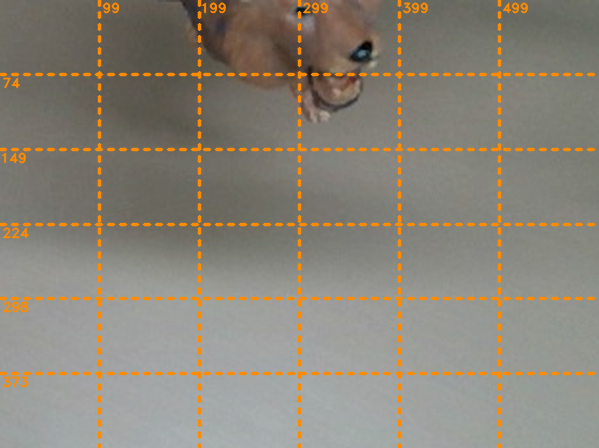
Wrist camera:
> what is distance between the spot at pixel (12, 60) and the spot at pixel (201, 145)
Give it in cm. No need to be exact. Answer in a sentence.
A straight line from the spot at pixel (12, 60) to the spot at pixel (201, 145) would be 9 cm long.
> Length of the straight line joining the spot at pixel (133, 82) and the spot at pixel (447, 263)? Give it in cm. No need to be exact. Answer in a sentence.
In the real scene, the spot at pixel (133, 82) and the spot at pixel (447, 263) are separated by 15 cm, point to point.
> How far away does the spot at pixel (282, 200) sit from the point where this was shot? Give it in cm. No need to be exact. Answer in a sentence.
Looking through the camera, the spot at pixel (282, 200) is about 31 cm away.
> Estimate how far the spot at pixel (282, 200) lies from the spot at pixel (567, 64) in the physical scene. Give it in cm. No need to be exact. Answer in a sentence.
Measured point to point, the spot at pixel (567, 64) and the spot at pixel (282, 200) are 14 cm apart.
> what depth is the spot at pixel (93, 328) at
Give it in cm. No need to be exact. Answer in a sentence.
The picture puts the spot at pixel (93, 328) at a depth of 29 cm.
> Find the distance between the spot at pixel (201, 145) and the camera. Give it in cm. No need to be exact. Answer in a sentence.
Along the camera's viewing axis, the spot at pixel (201, 145) is 31 cm out.
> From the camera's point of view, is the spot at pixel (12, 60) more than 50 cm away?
no
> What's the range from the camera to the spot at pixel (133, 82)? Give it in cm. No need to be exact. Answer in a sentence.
Relative to the camera, the spot at pixel (133, 82) sits at a depth of 31 cm.
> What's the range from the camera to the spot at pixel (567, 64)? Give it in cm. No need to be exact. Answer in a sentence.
Relative to the camera, the spot at pixel (567, 64) sits at a depth of 33 cm.
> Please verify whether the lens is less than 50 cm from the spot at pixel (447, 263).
yes
